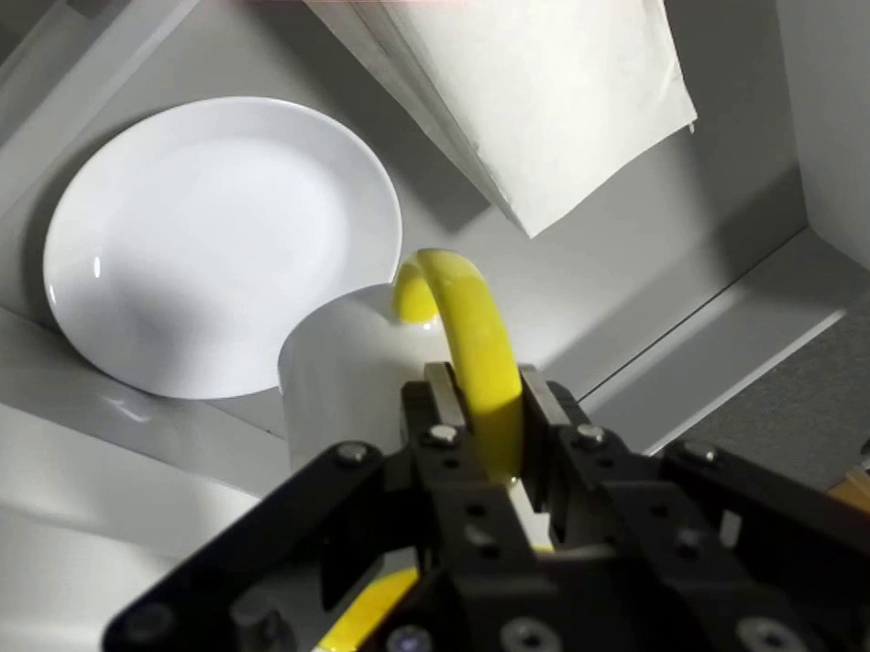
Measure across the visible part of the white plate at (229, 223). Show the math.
Physical size: about 18.0 cm
Edge pixels: (89, 359), (341, 125)
Apparent size = sqrt((341 - 89)^2 + (359 - 125)^2) = 344 px
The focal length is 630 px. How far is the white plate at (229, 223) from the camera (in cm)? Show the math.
Depth = focal length * physical size / apparent size = 630 * 18.0 / 344 = 33.0 cm
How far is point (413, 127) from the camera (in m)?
0.34
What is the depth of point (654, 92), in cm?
32.1
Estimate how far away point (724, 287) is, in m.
0.56
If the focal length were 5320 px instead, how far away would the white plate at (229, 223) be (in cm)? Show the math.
Depth = focal length * physical size / apparent size = 5320 * 18.0 / 344 = 278.4 cm
